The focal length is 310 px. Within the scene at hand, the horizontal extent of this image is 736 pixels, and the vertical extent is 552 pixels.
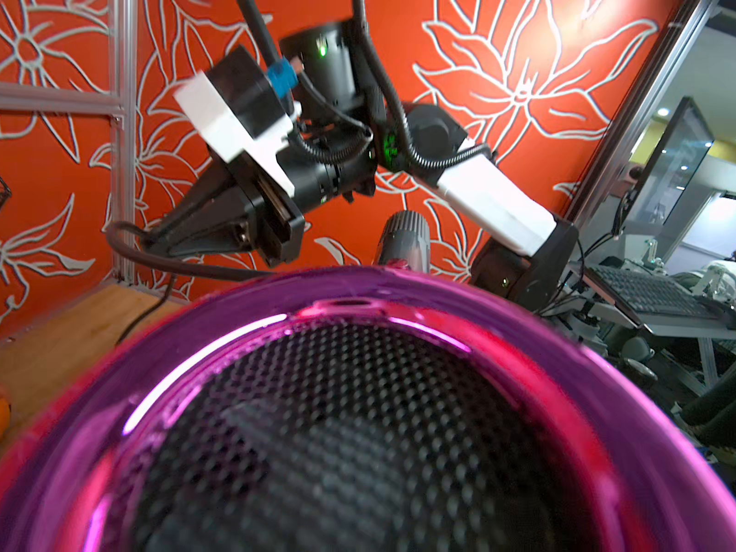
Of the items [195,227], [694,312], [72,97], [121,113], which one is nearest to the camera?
[195,227]

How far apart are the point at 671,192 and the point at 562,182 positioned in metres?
0.189

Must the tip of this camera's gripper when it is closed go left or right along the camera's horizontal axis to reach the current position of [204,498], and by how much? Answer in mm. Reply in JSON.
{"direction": "left", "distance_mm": 20}

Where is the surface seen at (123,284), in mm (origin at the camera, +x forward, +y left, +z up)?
(752, 630, -19)

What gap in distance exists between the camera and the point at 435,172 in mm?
299

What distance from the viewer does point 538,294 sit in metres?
0.432

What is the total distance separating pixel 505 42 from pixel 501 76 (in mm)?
53

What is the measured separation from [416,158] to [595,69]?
0.577 meters

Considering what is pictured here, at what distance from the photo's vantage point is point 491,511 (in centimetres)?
5.6

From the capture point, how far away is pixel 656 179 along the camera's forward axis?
1.843ft

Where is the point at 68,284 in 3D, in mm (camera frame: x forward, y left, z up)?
(645, 670, -19)

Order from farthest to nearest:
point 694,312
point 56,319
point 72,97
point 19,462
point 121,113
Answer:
point 694,312 > point 121,113 > point 56,319 > point 72,97 > point 19,462

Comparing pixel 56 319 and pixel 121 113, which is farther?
pixel 121 113

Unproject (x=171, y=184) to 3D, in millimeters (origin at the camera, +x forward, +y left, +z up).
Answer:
(717, 482, 210)

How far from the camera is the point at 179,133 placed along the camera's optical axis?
2.207ft

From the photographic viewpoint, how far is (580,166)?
68.4 cm

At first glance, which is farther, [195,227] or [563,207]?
[563,207]

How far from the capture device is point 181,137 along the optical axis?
26.62 inches

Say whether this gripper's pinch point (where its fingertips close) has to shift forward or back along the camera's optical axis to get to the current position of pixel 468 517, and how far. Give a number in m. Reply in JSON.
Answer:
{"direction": "back", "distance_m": 0.043}

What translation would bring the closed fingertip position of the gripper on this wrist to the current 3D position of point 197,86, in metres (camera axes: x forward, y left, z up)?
(0.061, 0.085, 0.143)

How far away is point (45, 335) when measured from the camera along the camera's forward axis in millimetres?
551

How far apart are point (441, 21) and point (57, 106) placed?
2.356ft

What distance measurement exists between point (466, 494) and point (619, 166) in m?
0.812

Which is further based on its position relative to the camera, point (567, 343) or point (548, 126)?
point (548, 126)

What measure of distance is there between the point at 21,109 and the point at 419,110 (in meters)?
0.628

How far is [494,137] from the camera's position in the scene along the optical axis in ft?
2.185

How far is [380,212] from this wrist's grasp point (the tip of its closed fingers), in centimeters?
66.7
